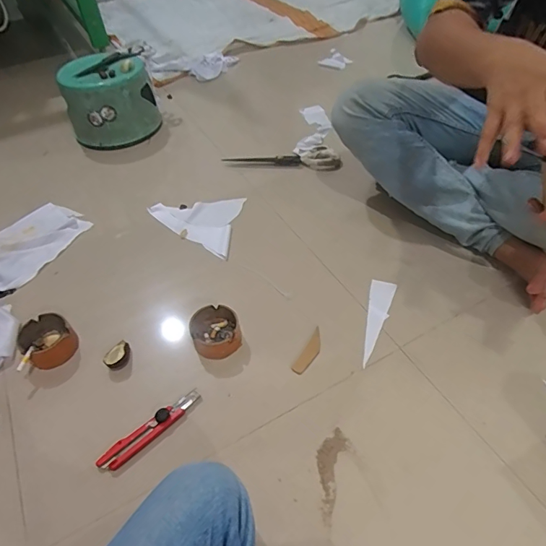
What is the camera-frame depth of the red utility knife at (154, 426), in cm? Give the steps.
Opposite edges: (100, 469), (197, 391)
True size across the line of sight ≈ 18.3 cm
Size in the image = √((197 - 100)² + (469 - 391)²) = 124 px
Focal length ≈ 420 px
Distance from the camera = focal length × true size / size in the image = 420 × 18.3 / 124 = 62.0 cm
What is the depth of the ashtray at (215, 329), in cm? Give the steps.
Opposite edges: (218, 304), (218, 359)
True size across the line of sight ≈ 9.4 cm
Size in the image = 359 - 304 = 55 px
Distance from the camera = focal length × true size / size in the image = 420 × 9.4 / 55 = 71.8 cm
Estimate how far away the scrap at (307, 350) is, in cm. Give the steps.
Opposite edges: (319, 329), (292, 371)
True size across the line of sight ≈ 8.4 cm
Size in the image = √((319 - 292)² + (371 - 329)²) = 50 px
Distance from the camera = focal length × true size / size in the image = 420 × 8.4 / 50 = 70.6 cm
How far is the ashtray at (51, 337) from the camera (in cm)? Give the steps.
Opposite edges: (16, 341), (79, 341)
True size across the line of sight ≈ 10.7 cm
Size in the image = 79 - 16 = 63 px
Distance from the camera = focal length × true size / size in the image = 420 × 10.7 / 63 = 71.3 cm
